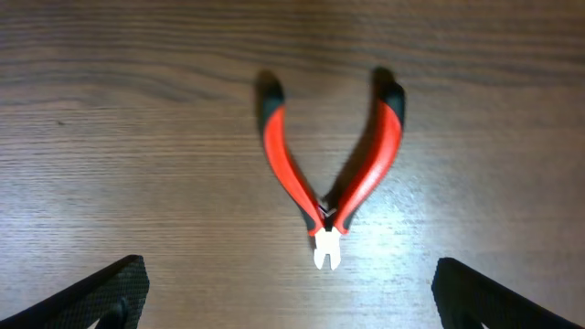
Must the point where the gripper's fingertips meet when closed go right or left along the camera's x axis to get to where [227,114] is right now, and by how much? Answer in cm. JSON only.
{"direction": "left", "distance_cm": 3.1}

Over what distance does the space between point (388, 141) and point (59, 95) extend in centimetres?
16.2

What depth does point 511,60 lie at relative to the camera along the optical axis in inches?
5.38

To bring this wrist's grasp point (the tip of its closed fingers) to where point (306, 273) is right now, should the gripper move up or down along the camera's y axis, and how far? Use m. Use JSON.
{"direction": "down", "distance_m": 0.037}

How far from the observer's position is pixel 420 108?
14.6 cm

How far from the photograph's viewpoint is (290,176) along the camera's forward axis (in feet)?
0.489

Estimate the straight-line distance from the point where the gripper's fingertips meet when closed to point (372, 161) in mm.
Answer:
76

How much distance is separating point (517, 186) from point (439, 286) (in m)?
0.111

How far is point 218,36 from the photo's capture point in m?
0.134

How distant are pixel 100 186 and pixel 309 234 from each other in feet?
0.398

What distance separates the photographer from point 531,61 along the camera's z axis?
13.7 cm

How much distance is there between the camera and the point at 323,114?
14.8cm

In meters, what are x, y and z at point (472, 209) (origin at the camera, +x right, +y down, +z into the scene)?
(0.106, 0.027, 0.171)

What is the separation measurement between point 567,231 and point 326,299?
0.501 feet

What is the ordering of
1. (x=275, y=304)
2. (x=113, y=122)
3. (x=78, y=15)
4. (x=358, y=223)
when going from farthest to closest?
(x=275, y=304)
(x=358, y=223)
(x=113, y=122)
(x=78, y=15)

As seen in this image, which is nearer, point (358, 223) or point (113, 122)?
point (113, 122)

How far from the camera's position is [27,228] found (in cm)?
17.9

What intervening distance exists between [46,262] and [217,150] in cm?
14.3

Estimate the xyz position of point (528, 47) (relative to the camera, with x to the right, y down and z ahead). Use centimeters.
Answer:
(10.9, -5.3, 13.4)

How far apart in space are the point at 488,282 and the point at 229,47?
129mm

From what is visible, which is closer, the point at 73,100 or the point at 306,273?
the point at 73,100

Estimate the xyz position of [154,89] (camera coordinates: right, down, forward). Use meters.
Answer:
(-0.066, -0.036, 0.144)

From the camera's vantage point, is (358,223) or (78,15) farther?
(358,223)

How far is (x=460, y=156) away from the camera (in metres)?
0.157

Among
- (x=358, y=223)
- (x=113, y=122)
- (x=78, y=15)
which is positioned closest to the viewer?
(x=78, y=15)

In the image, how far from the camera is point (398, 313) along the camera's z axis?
0.680 feet

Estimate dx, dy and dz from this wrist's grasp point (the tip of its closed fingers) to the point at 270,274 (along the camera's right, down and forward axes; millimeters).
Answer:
(-13, 37, 98)
